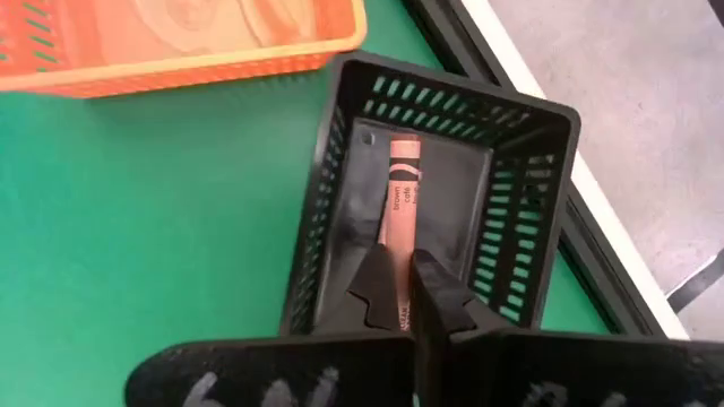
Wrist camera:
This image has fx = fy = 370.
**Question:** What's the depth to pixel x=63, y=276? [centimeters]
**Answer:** 18.7cm.

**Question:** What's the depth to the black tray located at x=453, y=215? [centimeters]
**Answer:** 21.0cm.

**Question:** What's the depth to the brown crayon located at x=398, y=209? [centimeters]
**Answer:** 9.8cm.

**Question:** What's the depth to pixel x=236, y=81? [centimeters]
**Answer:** 19.6cm.

